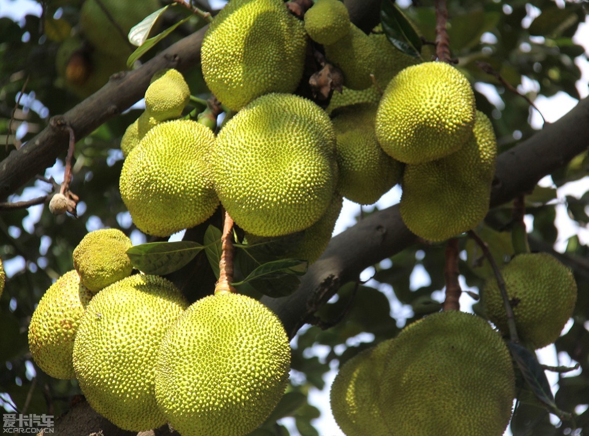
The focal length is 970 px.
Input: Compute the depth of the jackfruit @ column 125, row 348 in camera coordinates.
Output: 146 centimetres
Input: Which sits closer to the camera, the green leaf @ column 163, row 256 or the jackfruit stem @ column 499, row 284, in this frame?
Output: the green leaf
